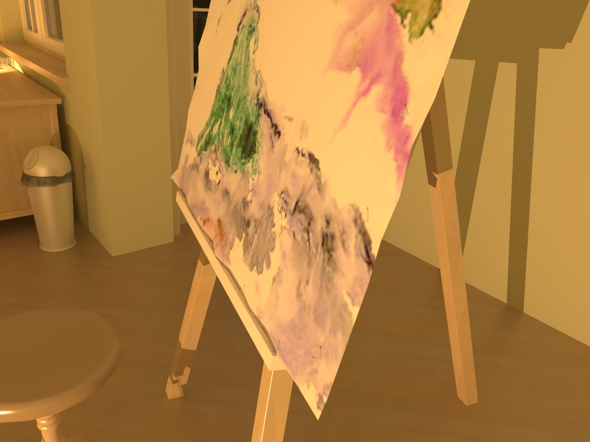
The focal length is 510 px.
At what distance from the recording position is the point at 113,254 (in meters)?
2.64

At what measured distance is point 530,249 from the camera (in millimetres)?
2317

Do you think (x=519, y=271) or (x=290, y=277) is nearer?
(x=290, y=277)

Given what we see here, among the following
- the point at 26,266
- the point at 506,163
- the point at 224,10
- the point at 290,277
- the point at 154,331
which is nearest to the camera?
the point at 290,277

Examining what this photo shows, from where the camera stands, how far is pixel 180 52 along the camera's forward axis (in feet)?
8.74

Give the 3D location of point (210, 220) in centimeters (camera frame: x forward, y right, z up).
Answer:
(126, -21, 0)

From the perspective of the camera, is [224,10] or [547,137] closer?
[224,10]

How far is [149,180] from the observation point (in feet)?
8.57

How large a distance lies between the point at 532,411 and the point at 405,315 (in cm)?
66

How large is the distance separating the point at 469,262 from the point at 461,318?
1.05 meters

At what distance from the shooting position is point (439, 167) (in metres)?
1.33

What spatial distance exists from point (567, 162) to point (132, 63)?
76.7 inches

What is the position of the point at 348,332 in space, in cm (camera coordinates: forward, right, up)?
(69, 7, -15)

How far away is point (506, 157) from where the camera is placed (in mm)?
2317

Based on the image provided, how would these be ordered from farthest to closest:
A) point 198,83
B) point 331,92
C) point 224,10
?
point 198,83, point 224,10, point 331,92

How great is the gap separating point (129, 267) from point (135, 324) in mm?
494

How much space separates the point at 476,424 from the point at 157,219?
1.81 metres

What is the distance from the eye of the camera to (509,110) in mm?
2262

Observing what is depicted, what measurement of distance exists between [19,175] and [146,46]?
3.40ft

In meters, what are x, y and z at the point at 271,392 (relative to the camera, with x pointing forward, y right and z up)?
(1.03, -0.05, -0.34)

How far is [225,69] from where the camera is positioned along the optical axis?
128cm

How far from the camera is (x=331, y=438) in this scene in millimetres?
1644

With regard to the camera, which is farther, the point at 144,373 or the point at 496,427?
the point at 144,373
